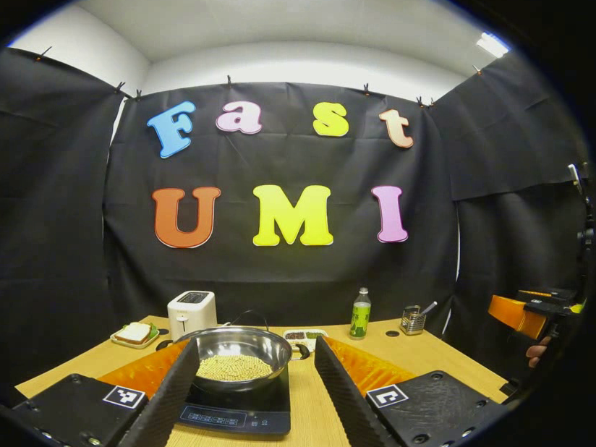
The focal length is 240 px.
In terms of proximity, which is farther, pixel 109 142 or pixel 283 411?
pixel 109 142

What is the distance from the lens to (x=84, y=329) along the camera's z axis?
52.8 cm

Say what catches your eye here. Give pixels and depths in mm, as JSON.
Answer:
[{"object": "steel pot", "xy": [242, 346], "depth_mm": 506}]

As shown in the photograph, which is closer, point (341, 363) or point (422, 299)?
point (341, 363)

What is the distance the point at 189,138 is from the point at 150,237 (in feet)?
1.866

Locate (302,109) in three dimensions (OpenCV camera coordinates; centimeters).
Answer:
(4.6, -65.1, 103.3)

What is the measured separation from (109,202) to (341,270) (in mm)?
1126

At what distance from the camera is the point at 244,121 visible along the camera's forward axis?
998mm

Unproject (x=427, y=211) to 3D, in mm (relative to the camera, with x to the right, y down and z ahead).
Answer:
(644, -79, 1009)

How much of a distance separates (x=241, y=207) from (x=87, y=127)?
2.985ft

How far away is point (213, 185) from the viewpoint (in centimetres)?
95.7

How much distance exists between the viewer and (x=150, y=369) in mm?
74

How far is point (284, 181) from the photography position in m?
0.994

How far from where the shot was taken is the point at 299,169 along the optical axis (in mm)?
1005

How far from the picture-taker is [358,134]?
41.13 inches

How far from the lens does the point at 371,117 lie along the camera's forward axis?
105.4 centimetres

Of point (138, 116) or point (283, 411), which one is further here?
point (138, 116)

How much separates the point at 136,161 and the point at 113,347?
0.942 meters
